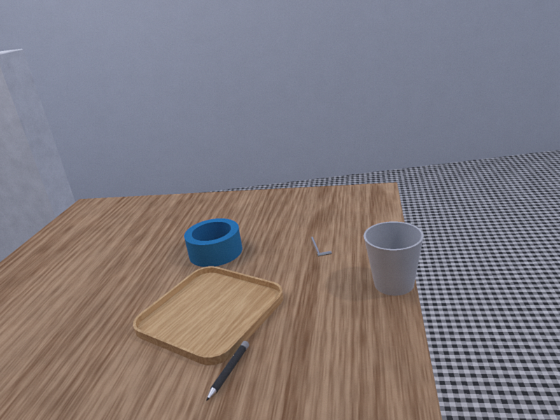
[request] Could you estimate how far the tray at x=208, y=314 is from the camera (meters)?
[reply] Around 0.732 metres.
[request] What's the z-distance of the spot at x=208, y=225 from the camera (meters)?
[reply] Around 0.927 metres.
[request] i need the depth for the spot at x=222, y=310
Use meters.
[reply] Around 0.737 metres.
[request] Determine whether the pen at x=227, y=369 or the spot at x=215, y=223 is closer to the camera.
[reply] The pen at x=227, y=369.
